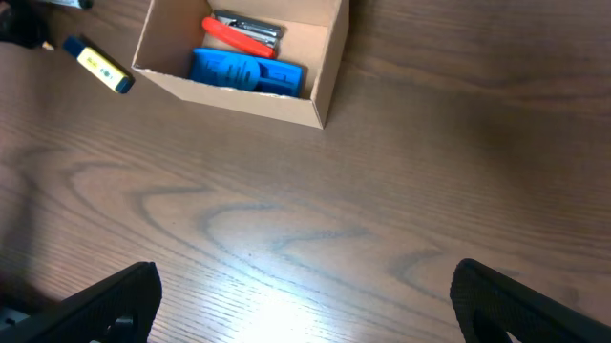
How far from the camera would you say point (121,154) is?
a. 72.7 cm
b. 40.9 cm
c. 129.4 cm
b
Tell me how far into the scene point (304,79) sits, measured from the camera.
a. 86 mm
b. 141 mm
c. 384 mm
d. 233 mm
c
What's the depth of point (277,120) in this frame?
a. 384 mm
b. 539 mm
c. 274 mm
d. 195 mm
a
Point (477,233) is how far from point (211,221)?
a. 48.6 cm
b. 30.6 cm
b
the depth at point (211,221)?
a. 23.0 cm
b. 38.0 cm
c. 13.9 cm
b
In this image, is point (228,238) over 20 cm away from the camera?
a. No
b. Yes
b
